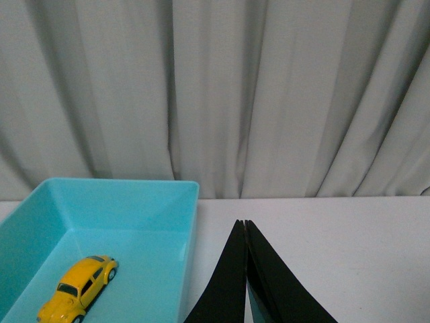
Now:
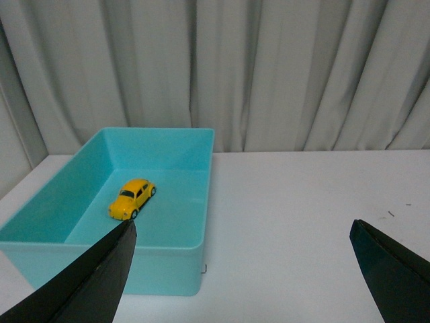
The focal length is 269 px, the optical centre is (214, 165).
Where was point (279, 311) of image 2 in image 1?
out of view
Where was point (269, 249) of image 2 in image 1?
hidden
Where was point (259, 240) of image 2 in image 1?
hidden
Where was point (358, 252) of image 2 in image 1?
on the gripper
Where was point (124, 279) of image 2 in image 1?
on the gripper
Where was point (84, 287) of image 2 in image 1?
on the gripper
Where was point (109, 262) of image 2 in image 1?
on the gripper
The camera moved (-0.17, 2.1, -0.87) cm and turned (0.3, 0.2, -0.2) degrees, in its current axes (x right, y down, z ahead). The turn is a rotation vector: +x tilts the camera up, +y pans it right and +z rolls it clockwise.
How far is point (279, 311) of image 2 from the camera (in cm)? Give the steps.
Match in image 1: out of view, so can't triangulate
Depth by eye: about 33.4 cm
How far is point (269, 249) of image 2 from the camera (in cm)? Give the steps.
Match in image 1: hidden, so can't triangulate
Depth by eye: about 41.8 cm
